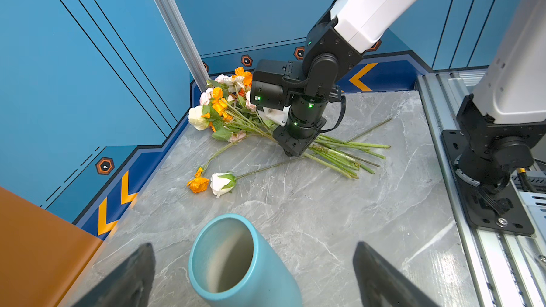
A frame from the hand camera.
Q: In the direction the gripper is pointing, how far off is the orange flower seen at column 198, row 184?
A) 0.223 m B) 0.859 m C) 0.349 m D) 0.548 m
A: C
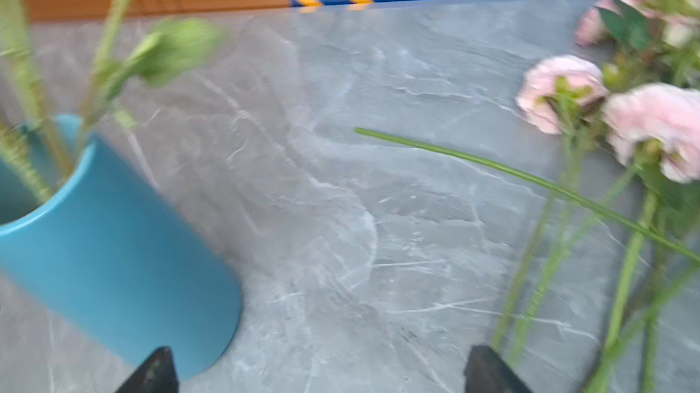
Q: In the direction the gripper is pointing, how far off is the long green flower stem seen at column 636, row 242?
A) 0.116 m B) 0.195 m C) 0.326 m
A: B
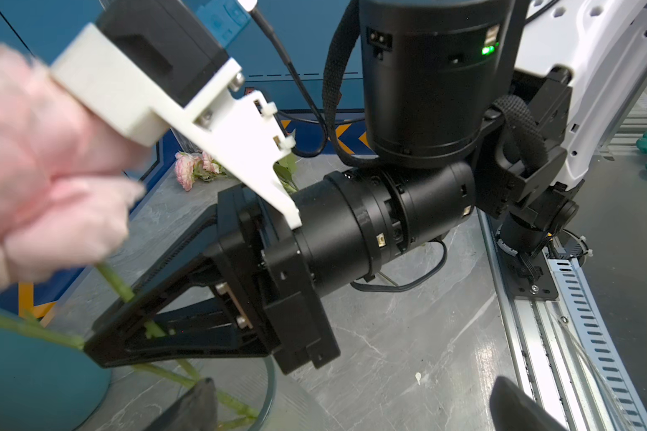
Q: In the direction the gripper is pointing, how far off is the blue vase?
A) 0.300 m B) 0.640 m C) 0.140 m
A: C
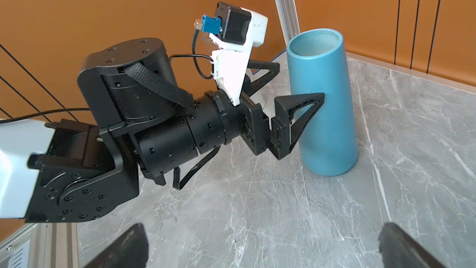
Q: In the direction the gripper is pointing, how far off is the blue vase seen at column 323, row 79?
A) 0.134 m B) 0.205 m
A: B
